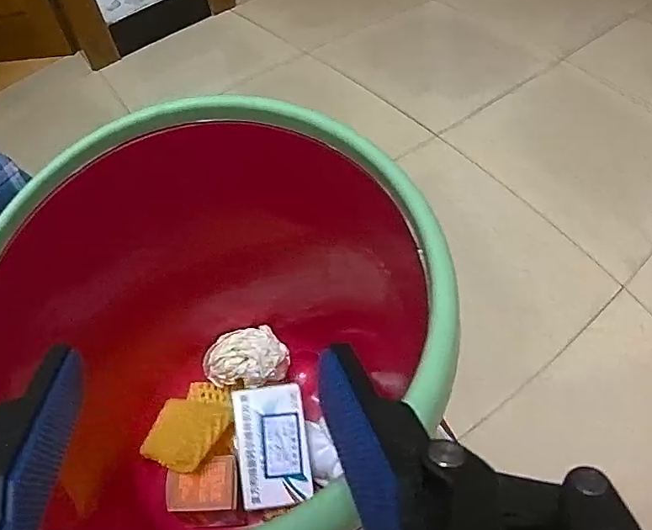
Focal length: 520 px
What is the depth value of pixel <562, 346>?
Approximately 73.8cm.
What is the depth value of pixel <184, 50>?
Approximately 145.5cm.
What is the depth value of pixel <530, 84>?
Approximately 114.7cm.
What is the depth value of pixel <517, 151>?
Approximately 100.6cm.
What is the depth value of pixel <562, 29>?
Approximately 129.9cm.
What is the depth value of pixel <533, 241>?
Approximately 86.5cm.
